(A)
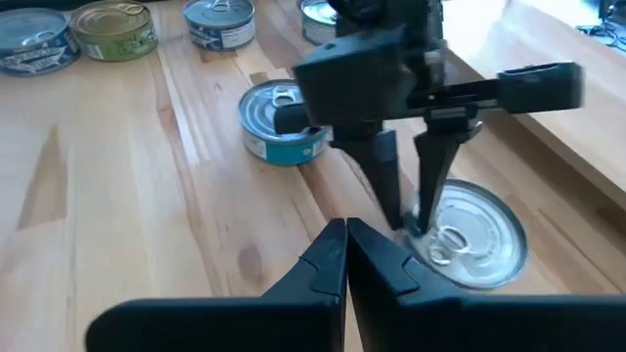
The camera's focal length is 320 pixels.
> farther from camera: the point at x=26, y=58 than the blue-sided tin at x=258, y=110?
Yes
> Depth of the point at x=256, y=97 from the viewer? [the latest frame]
288 millimetres
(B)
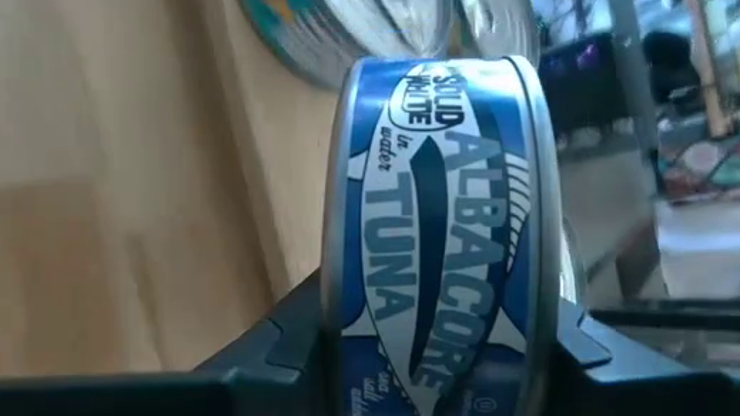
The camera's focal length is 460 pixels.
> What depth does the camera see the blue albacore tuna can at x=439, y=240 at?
68 millimetres
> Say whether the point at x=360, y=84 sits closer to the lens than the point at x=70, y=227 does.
Yes
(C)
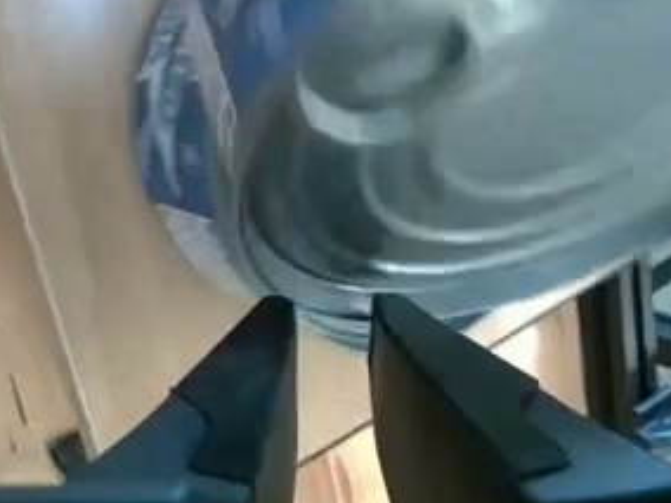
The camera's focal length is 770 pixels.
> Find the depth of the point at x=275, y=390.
76 millimetres
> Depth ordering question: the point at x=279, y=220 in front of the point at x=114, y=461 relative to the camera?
No
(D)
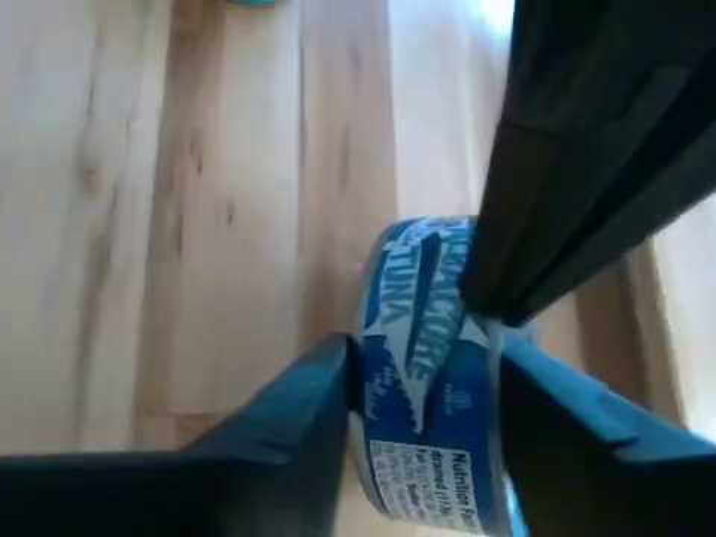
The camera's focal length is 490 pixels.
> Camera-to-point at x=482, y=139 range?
232 millimetres
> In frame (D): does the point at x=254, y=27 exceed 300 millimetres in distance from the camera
No
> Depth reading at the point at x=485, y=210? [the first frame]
245 millimetres
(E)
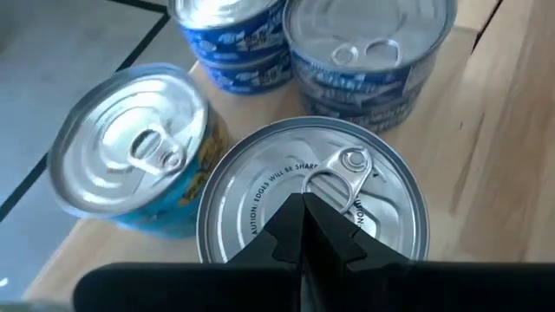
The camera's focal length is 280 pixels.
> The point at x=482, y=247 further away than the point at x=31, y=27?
No
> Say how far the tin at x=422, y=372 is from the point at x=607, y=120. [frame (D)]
54 millimetres
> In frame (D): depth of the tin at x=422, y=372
93 millimetres
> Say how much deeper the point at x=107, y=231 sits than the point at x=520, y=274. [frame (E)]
147 millimetres
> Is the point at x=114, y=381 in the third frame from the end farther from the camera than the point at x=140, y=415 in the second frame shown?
Yes
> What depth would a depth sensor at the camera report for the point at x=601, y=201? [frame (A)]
289 millimetres
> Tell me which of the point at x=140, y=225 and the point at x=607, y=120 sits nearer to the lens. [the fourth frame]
The point at x=607, y=120
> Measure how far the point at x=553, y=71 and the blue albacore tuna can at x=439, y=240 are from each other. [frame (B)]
2940 millimetres
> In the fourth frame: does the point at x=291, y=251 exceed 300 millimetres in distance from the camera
No
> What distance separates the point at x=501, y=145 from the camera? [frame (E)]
200 millimetres
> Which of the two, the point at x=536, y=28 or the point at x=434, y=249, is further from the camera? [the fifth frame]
The point at x=536, y=28
